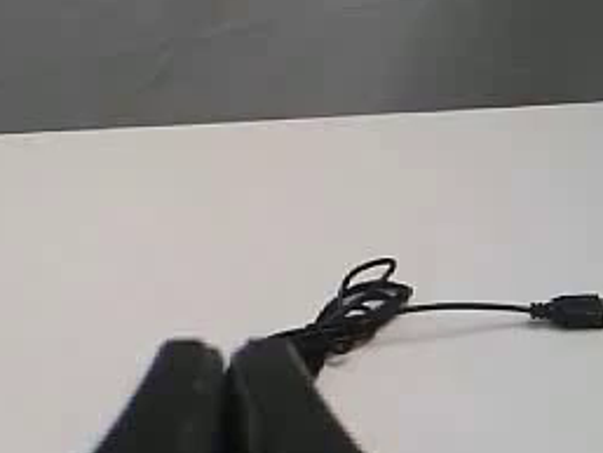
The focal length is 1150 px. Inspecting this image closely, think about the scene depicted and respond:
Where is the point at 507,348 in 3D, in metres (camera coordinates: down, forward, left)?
(0.047, 0.466, -0.080)

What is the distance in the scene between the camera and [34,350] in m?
0.486

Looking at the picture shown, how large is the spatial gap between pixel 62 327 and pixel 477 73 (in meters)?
0.674

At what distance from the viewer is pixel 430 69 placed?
109.0 cm

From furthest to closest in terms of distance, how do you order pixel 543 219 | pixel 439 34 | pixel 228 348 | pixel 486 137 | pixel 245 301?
pixel 439 34, pixel 486 137, pixel 543 219, pixel 245 301, pixel 228 348

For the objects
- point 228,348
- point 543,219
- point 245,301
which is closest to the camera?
point 228,348

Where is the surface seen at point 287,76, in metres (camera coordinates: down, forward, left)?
(-0.143, 1.099, 0.013)

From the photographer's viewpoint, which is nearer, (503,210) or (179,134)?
(503,210)

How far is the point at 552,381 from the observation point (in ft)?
1.468

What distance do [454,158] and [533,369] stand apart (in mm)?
184

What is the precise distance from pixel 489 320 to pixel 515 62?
64.0 cm

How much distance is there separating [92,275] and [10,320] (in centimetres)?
4.6

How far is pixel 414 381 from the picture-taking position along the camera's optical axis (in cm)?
45.3

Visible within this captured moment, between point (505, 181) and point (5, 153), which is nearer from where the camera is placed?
point (505, 181)

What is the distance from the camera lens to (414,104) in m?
1.106

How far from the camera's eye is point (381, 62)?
42.85 inches

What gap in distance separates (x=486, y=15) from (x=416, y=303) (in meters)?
0.620

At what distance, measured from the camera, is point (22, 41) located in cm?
108.0

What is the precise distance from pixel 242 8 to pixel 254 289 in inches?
23.58

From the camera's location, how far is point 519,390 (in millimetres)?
445

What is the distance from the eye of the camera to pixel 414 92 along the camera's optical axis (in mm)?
1101

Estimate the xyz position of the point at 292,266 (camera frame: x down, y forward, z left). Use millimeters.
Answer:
(18, 532, 4)

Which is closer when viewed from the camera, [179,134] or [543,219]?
[543,219]
